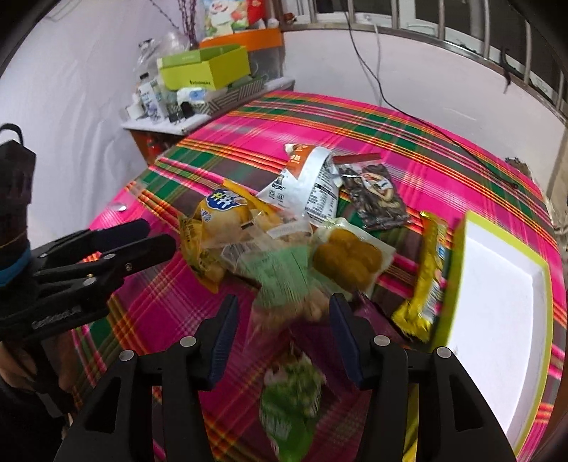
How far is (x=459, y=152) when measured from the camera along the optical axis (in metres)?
0.281

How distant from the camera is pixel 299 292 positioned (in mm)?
121

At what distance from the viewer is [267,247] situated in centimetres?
13.6

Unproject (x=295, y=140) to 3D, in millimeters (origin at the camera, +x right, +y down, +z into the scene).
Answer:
(20, -160, 320)

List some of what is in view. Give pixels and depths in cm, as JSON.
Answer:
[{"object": "green bag", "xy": [284, 274], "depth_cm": 12.3}, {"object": "blurry packet", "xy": [291, 402], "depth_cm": 9.2}]

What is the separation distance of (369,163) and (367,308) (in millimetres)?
155

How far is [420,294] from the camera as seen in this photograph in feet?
0.457

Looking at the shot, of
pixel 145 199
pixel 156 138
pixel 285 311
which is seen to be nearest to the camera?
pixel 285 311

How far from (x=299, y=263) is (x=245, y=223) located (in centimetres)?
6.1

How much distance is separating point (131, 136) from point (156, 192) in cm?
94.4

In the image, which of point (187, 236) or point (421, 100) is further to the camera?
point (421, 100)

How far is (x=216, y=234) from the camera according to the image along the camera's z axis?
0.521 feet

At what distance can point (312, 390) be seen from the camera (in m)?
0.091

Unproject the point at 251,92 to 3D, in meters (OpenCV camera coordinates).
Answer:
(-0.096, -0.448, 0.541)

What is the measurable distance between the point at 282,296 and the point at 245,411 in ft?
0.325

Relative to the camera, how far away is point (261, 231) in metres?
0.156

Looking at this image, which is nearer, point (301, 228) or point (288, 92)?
point (301, 228)

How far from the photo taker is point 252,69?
0.555 metres
